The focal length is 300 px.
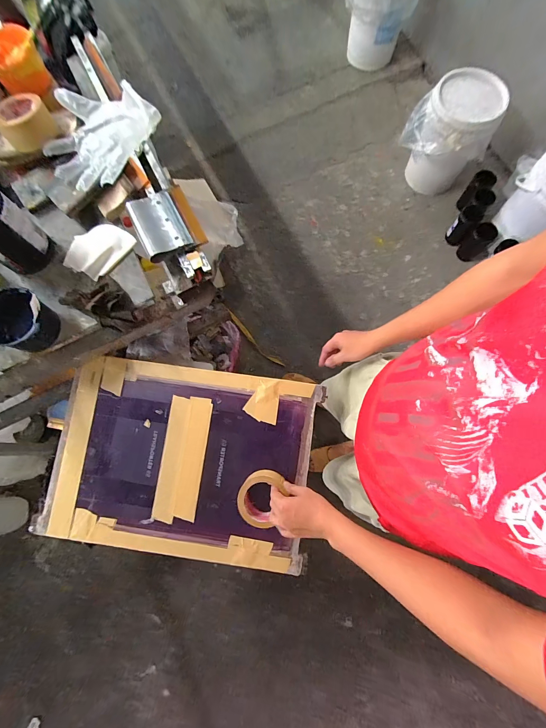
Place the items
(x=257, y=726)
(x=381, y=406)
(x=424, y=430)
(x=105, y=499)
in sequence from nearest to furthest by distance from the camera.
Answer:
(x=424, y=430) < (x=381, y=406) < (x=105, y=499) < (x=257, y=726)

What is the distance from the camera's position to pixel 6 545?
115.8 centimetres

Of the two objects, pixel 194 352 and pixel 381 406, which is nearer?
pixel 381 406

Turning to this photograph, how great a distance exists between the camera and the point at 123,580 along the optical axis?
1.18m

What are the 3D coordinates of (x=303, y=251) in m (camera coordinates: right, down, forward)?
(0.152, -0.557, 1.556)

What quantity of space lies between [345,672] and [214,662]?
1.666ft

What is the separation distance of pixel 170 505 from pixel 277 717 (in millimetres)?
1147

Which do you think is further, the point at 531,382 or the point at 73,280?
the point at 73,280

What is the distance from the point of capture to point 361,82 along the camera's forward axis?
5.536ft

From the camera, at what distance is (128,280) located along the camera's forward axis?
0.61 m

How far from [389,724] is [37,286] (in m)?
1.76

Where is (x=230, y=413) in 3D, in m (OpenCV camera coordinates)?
(-0.096, 0.113, 0.655)

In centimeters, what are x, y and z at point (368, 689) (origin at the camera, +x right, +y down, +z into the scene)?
(35.4, 121.9, 104.3)

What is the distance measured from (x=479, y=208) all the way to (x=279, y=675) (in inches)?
85.42

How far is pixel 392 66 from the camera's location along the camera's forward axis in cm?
169.2

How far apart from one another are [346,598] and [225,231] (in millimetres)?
1501

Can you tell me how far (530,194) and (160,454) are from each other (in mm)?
1612

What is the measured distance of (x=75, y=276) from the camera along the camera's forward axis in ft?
2.02

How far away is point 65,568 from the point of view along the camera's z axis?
3.809 feet

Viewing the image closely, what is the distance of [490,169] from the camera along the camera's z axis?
1520 millimetres

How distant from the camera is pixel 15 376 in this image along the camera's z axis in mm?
608

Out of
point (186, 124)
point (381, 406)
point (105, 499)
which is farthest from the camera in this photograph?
point (186, 124)

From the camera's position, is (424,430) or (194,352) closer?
(424,430)
